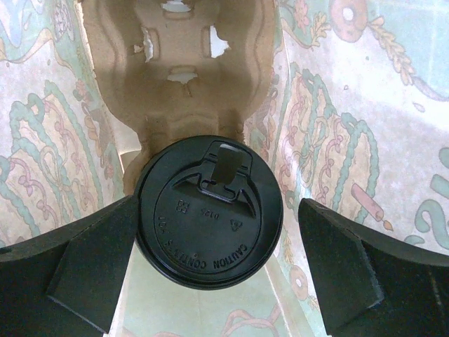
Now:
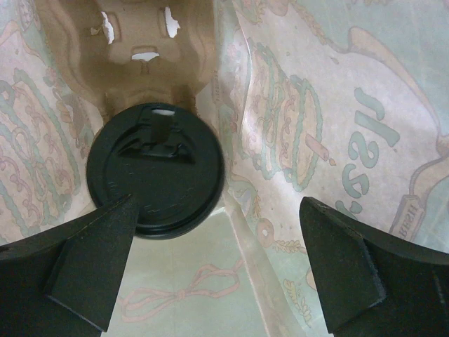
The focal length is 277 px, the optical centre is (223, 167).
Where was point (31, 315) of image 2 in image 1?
on the gripper
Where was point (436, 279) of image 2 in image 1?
on the gripper
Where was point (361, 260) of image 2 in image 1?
on the gripper
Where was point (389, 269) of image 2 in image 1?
on the gripper
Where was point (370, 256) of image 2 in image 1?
on the gripper
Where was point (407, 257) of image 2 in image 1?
on the gripper
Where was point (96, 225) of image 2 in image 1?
on the gripper
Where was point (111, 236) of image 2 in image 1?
on the gripper
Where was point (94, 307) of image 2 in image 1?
on the gripper
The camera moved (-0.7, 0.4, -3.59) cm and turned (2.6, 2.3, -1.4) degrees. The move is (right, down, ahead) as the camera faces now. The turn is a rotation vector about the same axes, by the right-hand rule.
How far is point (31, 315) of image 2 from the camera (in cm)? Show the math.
Match in image 1: it moves with the camera, so can't triangulate
Depth ~ 6.8 cm
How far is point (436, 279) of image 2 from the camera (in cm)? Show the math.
Match in image 1: it moves with the camera, so can't triangulate
Depth ~ 5.5 cm
